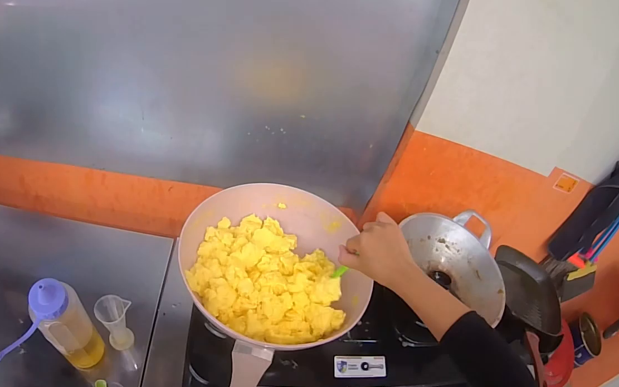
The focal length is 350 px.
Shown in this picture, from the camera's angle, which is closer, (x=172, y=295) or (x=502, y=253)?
(x=172, y=295)

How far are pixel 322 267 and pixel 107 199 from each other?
2.109 feet

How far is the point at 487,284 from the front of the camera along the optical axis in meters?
0.640

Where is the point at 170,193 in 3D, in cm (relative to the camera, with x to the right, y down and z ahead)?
(-35.7, 0.0, 83.6)

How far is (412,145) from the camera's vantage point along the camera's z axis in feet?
2.227

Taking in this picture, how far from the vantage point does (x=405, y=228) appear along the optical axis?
68.9 cm

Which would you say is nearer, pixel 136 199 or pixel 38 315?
pixel 38 315

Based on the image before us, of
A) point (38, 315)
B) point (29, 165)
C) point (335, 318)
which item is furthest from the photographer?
point (29, 165)

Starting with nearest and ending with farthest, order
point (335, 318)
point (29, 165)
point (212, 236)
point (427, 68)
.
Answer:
point (335, 318)
point (212, 236)
point (427, 68)
point (29, 165)

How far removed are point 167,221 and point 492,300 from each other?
0.842 metres

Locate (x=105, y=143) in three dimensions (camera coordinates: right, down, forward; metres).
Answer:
(-0.481, -0.123, 0.711)

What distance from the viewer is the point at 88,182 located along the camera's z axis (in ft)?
2.582

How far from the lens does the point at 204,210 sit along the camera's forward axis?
0.551m

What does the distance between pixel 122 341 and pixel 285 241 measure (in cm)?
36.5

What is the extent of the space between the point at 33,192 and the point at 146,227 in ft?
1.290

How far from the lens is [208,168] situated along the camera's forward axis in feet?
2.688

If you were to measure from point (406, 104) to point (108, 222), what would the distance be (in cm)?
87.4

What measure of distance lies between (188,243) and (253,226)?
13.3cm

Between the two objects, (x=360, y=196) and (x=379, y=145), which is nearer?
(x=379, y=145)

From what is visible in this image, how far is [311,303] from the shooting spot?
500 millimetres

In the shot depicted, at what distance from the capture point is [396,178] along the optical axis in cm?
74.2

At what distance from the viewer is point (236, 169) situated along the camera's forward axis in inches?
32.19

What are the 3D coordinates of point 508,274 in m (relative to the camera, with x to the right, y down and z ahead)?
(0.540, 0.207, 0.790)
